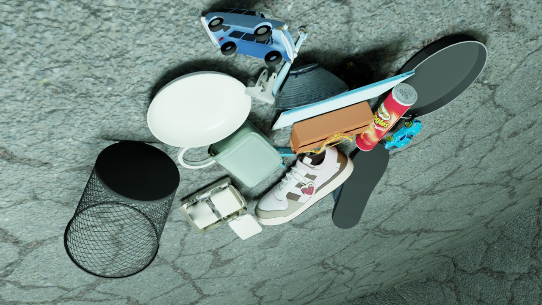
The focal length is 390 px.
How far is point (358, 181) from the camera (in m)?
1.04
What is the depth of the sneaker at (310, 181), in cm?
98.6
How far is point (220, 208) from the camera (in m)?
0.94
